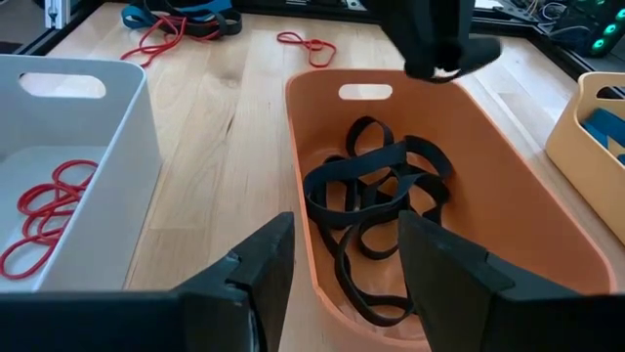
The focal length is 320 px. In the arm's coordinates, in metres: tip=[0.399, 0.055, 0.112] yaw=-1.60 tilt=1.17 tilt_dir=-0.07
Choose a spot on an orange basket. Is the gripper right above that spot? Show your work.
Orange basket: at (504, 211)
Going straight down, the gripper lands at: (326, 290)
Offset right in the image ≈ 0.124 m
Offset up in the image ≈ 0.070 m
Image right, in the arm's axes = (cos(yaw), sin(yaw)) = (cos(-1.60), sin(-1.60)) = (-0.029, -1.000)
Image up, in the arm's axes = (-sin(yaw), cos(yaw)) = (1.000, -0.029)
Move = offset right × image right + offset up × image up = 0.124 × (-0.029, -1.000) + 0.070 × (1.000, -0.029) = (0.066, -0.126) m
Target = tip + move = (0.399, 0.055) + (0.066, -0.126) = (0.465, -0.071) m
Distance to move = √(0.066² + (-0.126)²) = 0.142 m
Lined up (within 0.02 m)? 0.142 ≥ 0.02, so no
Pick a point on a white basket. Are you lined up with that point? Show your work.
White basket: at (57, 130)
Going straight down, the gripper lands at: (326, 290)
Offset right in the image ≈ -0.213 m
Offset up in the image ≈ 0.147 m
Image right, in the arm's axes = (cos(yaw), sin(yaw)) = (cos(-1.60), sin(-1.60)) = (-0.029, -1.000)
Image up, in the arm's axes = (-sin(yaw), cos(yaw)) = (1.000, -0.029)
Move = offset right × image right + offset up × image up = -0.213 × (-0.029, -1.000) + 0.147 × (1.000, -0.029) = (0.153, 0.209) m
Target = tip + move = (0.399, 0.055) + (0.153, 0.209) = (0.552, 0.264) m
Distance to move = √(0.153² + 0.209²) = 0.259 m
Lined up (within 0.02 m)? 0.259 ≥ 0.02, so no
